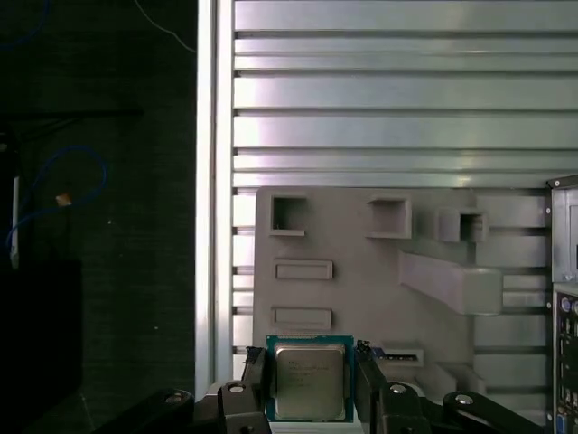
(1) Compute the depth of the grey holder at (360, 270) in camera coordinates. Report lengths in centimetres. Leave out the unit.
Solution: 35.0
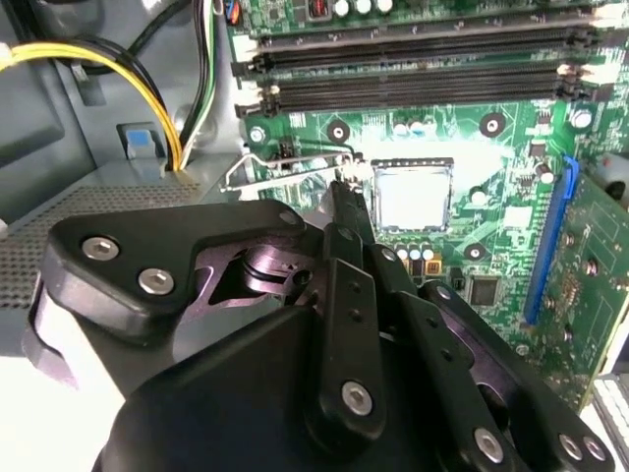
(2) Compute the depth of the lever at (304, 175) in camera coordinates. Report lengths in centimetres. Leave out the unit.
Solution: 20.1
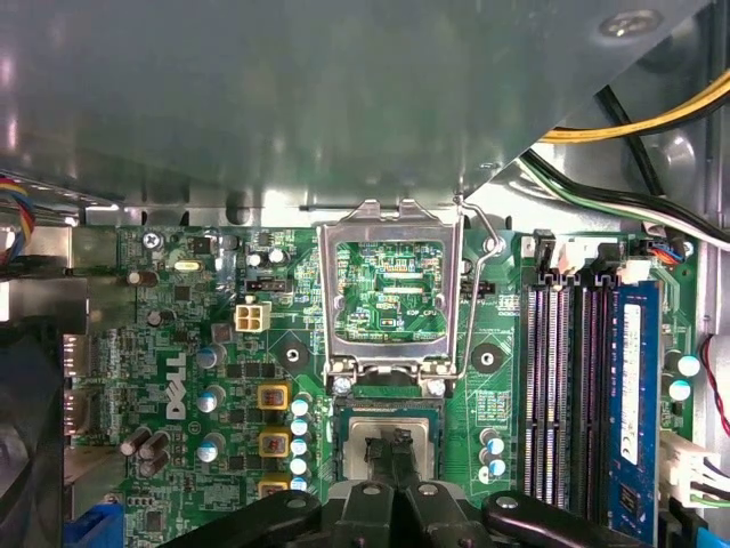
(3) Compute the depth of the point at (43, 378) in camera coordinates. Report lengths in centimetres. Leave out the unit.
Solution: 12.1
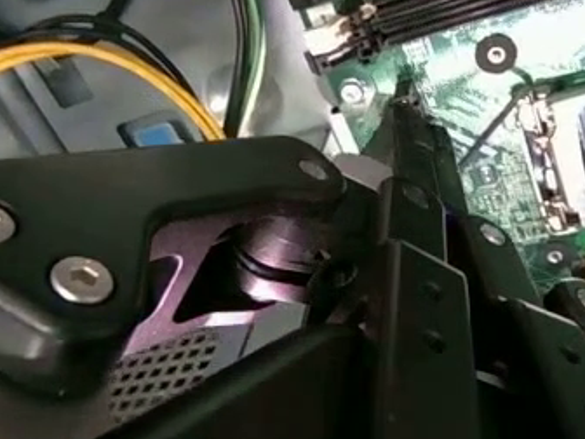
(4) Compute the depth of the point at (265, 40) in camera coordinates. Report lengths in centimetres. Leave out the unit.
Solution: 19.5
